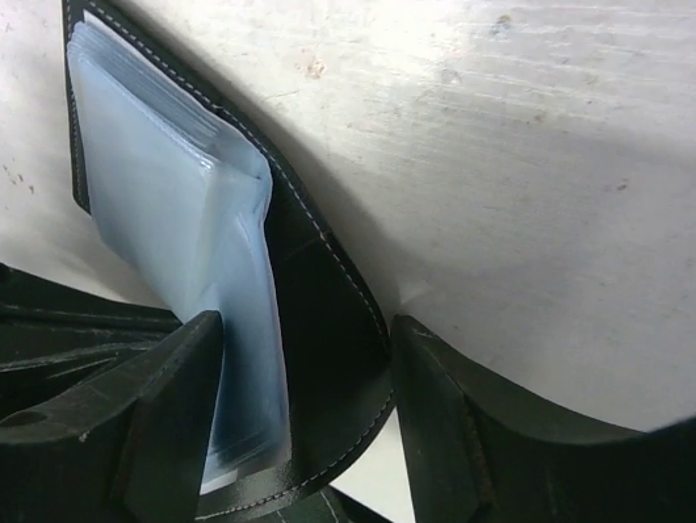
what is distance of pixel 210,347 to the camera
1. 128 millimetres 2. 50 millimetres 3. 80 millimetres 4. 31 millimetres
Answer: 1
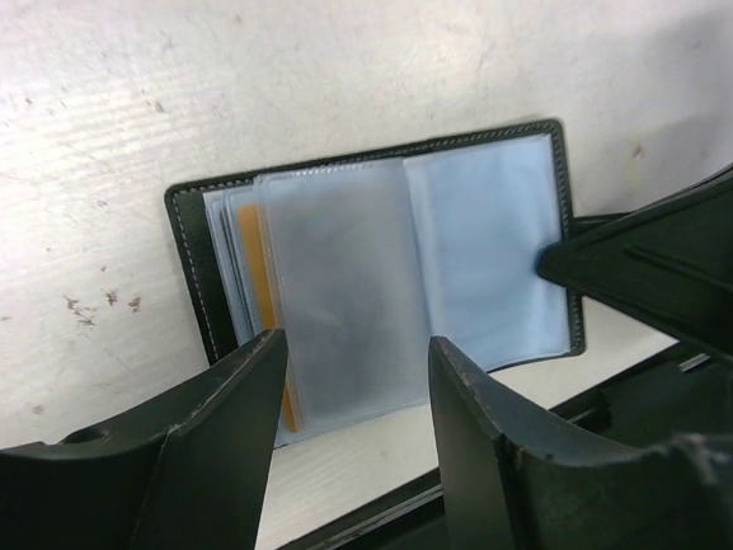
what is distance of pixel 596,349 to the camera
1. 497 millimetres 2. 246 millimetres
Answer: 2
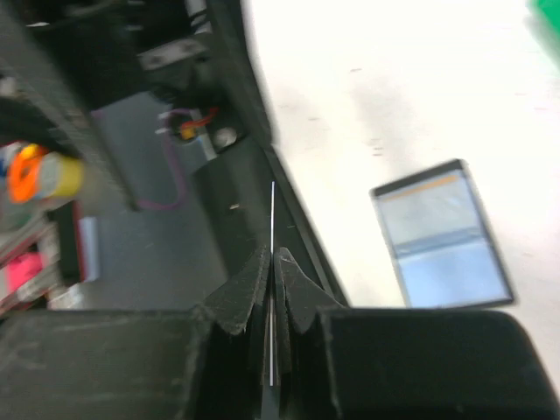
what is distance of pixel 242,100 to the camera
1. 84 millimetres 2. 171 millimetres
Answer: 2
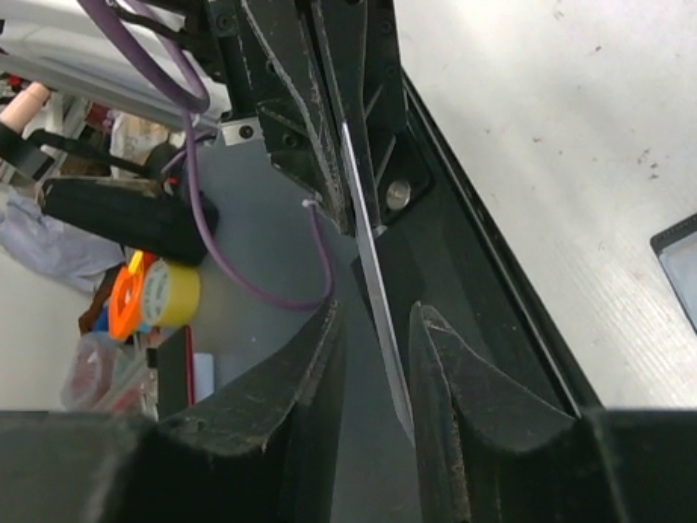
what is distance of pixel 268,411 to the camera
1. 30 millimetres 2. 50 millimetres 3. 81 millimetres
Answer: 3
